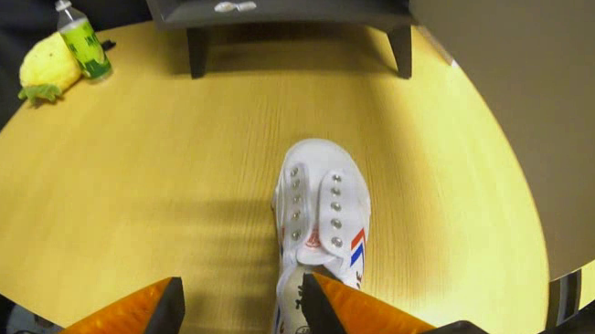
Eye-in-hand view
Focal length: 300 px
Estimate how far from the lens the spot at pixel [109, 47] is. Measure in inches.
21.9 inches

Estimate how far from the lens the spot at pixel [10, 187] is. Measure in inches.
12.6 inches

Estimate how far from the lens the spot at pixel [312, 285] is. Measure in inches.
5.4 inches

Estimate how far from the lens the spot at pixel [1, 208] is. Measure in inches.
11.6 inches

